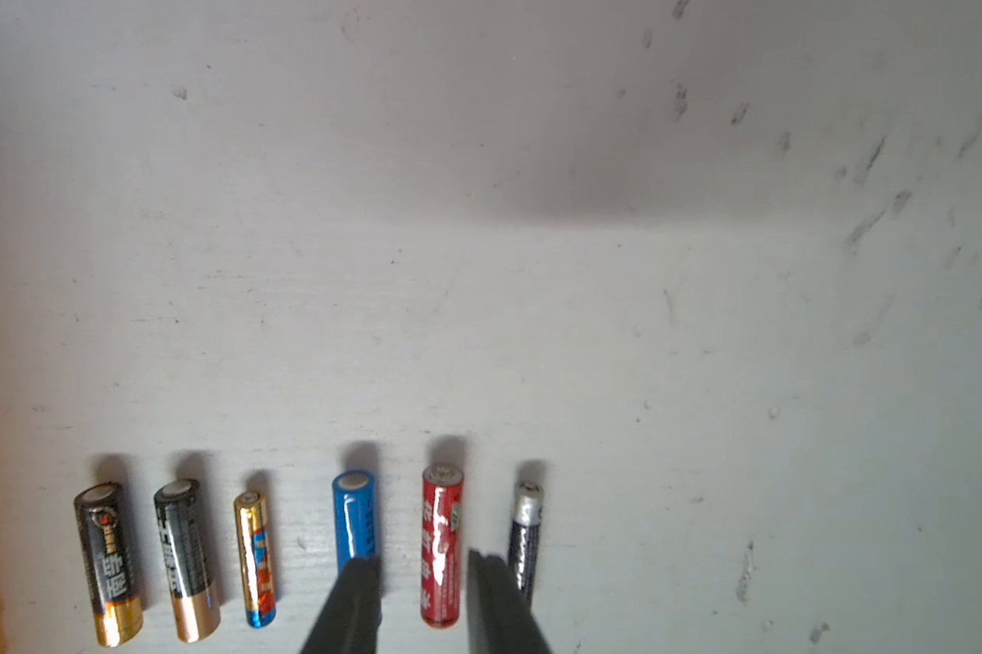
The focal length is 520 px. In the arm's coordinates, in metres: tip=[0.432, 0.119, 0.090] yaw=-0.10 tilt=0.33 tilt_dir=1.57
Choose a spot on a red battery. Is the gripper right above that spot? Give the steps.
Red battery: at (441, 517)
Where the gripper would land: (424, 421)
Offset right in the image ≈ 0.005 m
Offset up in the image ≈ -0.025 m
Image right, in the arm's axes = (cos(yaw), sin(yaw)) = (cos(-0.10), sin(-0.10)) = (0.995, -0.100)
Image up, in the arm's axes = (-sin(yaw), cos(yaw)) = (0.100, 0.995)
Move = offset right · image right + offset up · image up = 0.005 · (0.995, -0.100) + (-0.025) · (0.100, 0.995) = (0.002, -0.025) m
Goal = tip + move = (0.432, 0.119) + (0.002, -0.025) = (0.434, 0.094) m
Distance to move = √(0.002² + (-0.025)²) = 0.025 m
Lined up (within 0.02 m)? 0.025 ≥ 0.02, so no
